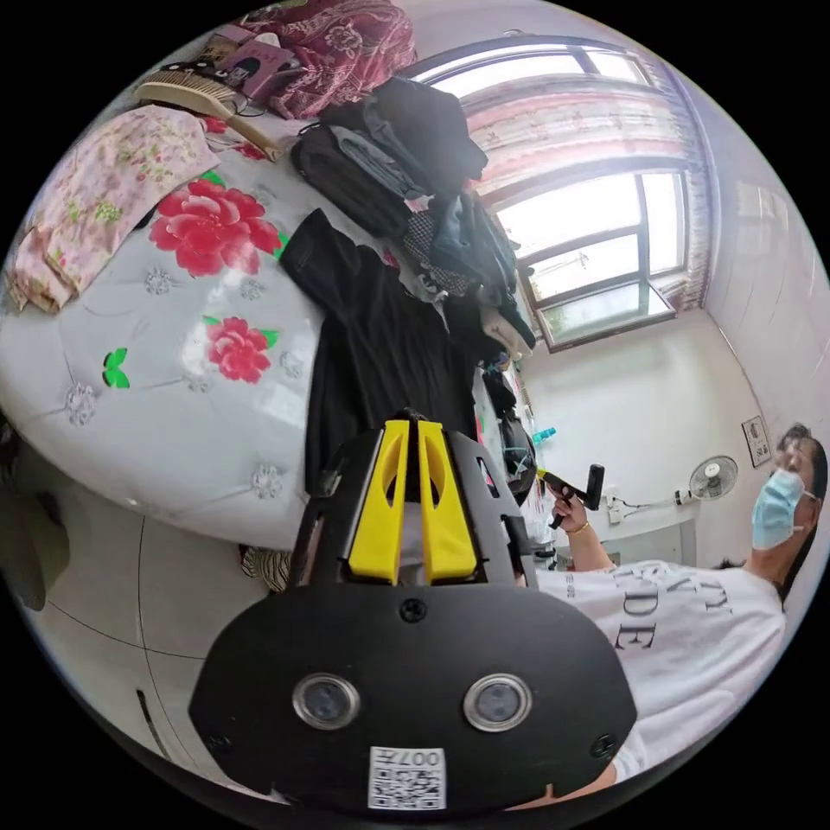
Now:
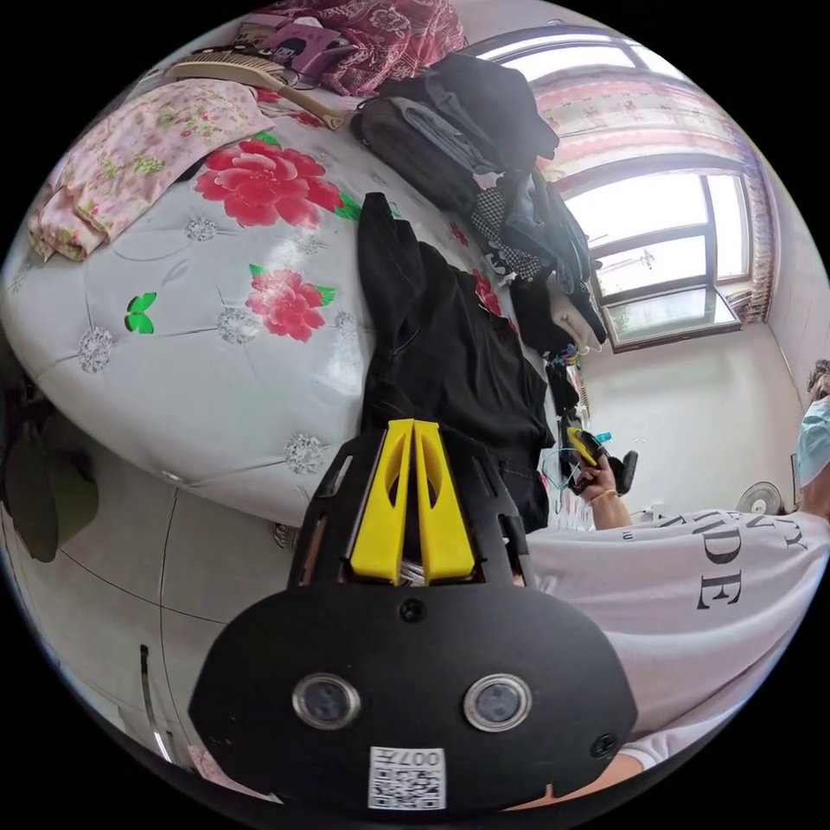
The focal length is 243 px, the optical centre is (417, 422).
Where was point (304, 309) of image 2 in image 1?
[253, 353]
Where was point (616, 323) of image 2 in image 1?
[552, 324]
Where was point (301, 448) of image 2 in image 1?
[262, 476]
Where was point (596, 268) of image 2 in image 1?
[529, 275]
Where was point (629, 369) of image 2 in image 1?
[566, 366]
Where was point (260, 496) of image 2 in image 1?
[233, 522]
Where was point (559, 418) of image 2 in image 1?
[500, 420]
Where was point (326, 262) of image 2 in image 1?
[268, 305]
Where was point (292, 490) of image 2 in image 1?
[259, 514]
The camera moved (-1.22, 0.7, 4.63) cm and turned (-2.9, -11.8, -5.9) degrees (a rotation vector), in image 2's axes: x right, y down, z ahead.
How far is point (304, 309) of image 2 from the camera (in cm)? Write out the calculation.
In image 1: (253, 353)
Lens distortion: too large to triangulate
Depth: about 21.1 cm
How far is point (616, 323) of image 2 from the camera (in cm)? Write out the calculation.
In image 1: (552, 324)
Lens distortion: too large to triangulate
Depth: about 183.8 cm
